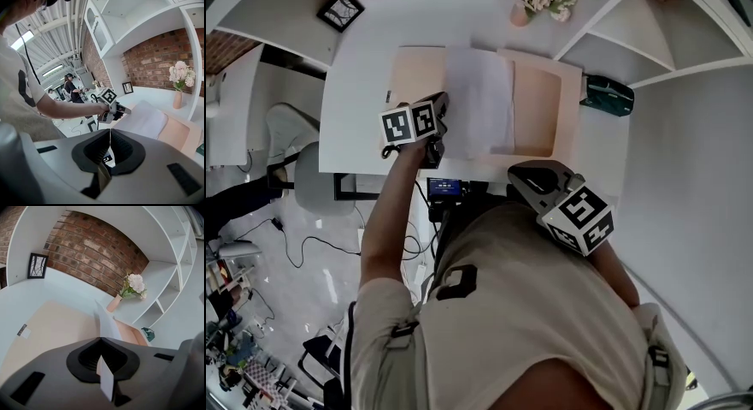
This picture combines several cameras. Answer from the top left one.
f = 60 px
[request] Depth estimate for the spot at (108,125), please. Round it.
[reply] I'd say 0.42 m.
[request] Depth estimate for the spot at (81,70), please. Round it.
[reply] I'd say 2.94 m.
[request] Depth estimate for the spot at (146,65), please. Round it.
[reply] I'd say 0.43 m.
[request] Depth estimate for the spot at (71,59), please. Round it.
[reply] I'd say 2.95 m.
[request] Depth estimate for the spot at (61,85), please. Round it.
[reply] I'd say 4.12 m.
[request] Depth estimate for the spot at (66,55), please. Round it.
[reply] I'd say 2.27 m.
